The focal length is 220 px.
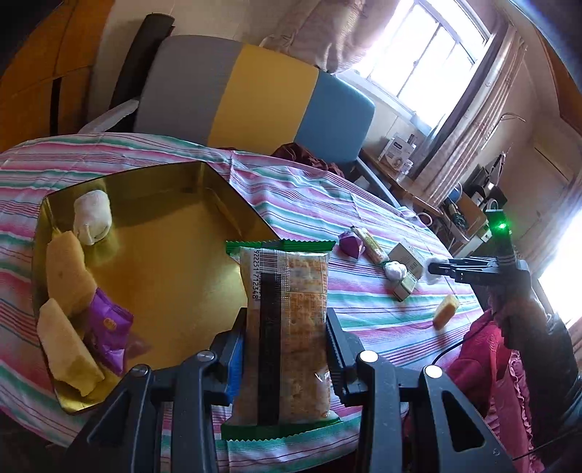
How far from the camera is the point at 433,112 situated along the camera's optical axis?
123.3 centimetres

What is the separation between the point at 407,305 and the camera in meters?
0.389

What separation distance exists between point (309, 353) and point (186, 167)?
333 mm

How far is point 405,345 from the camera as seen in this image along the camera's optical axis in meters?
0.307

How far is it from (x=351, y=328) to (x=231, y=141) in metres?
0.908

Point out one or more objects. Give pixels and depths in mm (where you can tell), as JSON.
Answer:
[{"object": "gold tin", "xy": [175, 255], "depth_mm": 255}, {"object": "cluttered side table", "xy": [416, 190]}, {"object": "white roll", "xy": [93, 218]}, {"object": "purple packet", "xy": [109, 328], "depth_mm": 133}, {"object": "green-edged cracker packet", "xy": [291, 277], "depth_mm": 107}]

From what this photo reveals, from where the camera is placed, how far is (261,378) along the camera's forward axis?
8.9cm

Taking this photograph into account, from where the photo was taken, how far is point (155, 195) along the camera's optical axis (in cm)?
30.5

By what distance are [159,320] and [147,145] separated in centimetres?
40.7

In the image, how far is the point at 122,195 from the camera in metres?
0.262

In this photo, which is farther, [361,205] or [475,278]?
[361,205]

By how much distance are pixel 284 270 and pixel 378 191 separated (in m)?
0.979

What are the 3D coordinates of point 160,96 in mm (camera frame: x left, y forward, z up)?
(539, 667, 676)

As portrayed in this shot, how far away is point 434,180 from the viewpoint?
1421mm

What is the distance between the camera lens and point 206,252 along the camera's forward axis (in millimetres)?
278

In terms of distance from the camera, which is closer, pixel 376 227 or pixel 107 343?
pixel 107 343

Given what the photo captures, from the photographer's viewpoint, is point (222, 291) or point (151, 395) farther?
point (222, 291)

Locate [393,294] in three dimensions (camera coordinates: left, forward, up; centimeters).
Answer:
(-20.7, 39.4, -7.9)
